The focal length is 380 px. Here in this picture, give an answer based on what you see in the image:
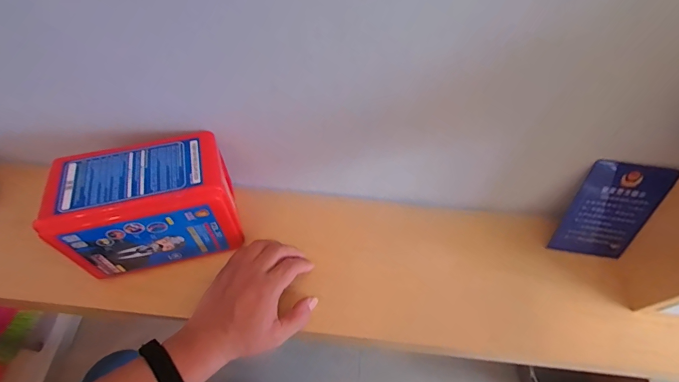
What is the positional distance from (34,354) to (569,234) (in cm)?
131.1

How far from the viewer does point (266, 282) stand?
1.468 feet

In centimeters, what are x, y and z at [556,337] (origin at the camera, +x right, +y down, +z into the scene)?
(29.6, 20.0, 51.4)

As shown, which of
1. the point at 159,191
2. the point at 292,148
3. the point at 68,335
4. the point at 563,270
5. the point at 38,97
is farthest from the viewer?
the point at 68,335

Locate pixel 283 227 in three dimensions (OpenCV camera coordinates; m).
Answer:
(-0.083, 0.054, 0.560)

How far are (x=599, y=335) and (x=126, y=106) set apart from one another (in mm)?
739

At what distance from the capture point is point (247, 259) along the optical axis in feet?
1.542

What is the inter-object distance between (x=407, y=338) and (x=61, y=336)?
106.8cm

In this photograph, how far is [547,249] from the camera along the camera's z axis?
0.539 metres

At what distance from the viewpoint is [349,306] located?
1.641ft

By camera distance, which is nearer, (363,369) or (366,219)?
(366,219)

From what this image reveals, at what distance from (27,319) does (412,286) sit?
1035 millimetres

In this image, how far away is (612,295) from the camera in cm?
51.1

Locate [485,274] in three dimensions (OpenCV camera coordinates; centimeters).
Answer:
(20.8, 11.9, 53.6)

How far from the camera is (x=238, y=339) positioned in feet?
1.419

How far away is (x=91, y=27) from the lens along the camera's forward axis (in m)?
0.423

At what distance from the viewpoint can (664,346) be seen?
491 millimetres

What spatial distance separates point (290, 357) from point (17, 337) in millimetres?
692

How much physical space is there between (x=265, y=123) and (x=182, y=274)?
262 mm

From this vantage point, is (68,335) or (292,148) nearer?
(292,148)

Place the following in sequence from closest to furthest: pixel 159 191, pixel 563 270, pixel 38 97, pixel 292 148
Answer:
pixel 159 191 < pixel 38 97 < pixel 563 270 < pixel 292 148

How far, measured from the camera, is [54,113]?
51.3 cm

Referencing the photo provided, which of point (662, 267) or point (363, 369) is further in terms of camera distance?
point (363, 369)
